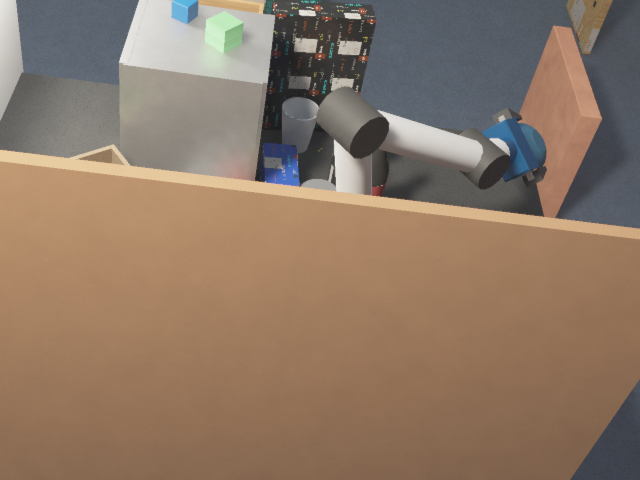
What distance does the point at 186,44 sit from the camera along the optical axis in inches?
58.26

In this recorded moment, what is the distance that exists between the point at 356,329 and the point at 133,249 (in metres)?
0.335

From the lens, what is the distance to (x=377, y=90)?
3627 millimetres

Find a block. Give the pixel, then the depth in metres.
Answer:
(184, 10), 1.505 metres

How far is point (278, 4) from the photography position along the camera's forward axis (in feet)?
5.515

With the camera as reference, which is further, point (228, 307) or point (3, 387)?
point (3, 387)

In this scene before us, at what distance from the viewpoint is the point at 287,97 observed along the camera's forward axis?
1803 mm

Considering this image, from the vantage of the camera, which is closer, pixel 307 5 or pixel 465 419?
pixel 465 419

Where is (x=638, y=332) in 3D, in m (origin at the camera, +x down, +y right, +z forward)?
(0.131, 0.452, 1.252)

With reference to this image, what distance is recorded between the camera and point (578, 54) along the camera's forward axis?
3.087 meters

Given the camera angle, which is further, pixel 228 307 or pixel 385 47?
pixel 385 47

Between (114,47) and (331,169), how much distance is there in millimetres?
2150

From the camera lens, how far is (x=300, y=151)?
1817 millimetres

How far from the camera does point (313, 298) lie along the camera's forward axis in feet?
3.974

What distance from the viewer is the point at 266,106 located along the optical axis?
181.3 cm

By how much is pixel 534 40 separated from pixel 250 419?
313.7cm

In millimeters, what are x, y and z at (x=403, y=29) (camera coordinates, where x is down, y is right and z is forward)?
(-952, 378, 3990)

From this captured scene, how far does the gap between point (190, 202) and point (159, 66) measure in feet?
1.388

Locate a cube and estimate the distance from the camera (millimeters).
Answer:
(224, 32), 1448 millimeters
